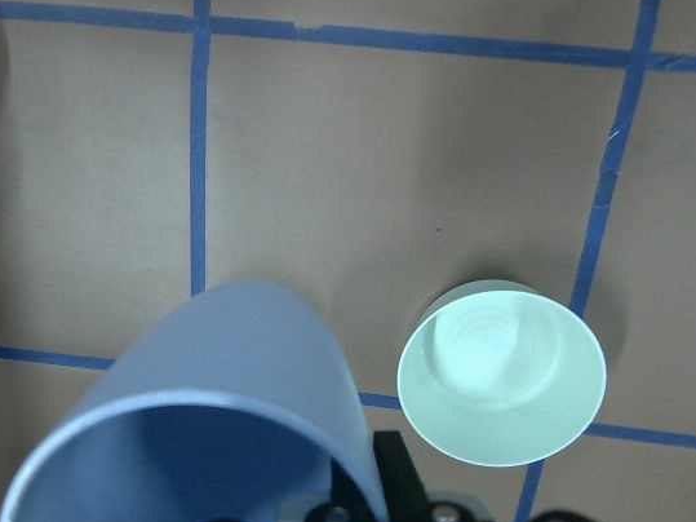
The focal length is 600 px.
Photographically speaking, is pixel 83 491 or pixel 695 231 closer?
pixel 83 491

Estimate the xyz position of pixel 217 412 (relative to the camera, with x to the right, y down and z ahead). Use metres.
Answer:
(-0.046, 0.054, 0.211)

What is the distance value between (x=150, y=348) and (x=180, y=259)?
0.251 m

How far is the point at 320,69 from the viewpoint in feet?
1.111

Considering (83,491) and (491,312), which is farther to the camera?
(491,312)

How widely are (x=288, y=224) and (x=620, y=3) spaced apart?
0.219m

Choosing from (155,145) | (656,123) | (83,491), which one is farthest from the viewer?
(155,145)

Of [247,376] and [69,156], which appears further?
[69,156]

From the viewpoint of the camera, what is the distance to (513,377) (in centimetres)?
39.8

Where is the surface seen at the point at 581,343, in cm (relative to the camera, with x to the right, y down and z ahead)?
(13.5, 4.8, 35.4)

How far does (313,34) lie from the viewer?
332 millimetres

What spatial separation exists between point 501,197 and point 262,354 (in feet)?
0.821

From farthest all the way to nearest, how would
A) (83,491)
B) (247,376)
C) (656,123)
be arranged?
(656,123), (83,491), (247,376)

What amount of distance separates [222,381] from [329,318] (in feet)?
0.895

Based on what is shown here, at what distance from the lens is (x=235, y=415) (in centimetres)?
21.1

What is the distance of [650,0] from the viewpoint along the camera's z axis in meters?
0.315

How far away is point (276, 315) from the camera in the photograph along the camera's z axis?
19.3 centimetres

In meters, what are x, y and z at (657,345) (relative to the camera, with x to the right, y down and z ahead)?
(0.195, 0.053, 0.386)

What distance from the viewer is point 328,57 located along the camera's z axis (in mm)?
336

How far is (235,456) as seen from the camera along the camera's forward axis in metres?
0.197

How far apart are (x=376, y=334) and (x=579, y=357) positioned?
12.4 centimetres

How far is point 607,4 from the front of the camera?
0.317m

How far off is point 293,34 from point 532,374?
0.257 metres
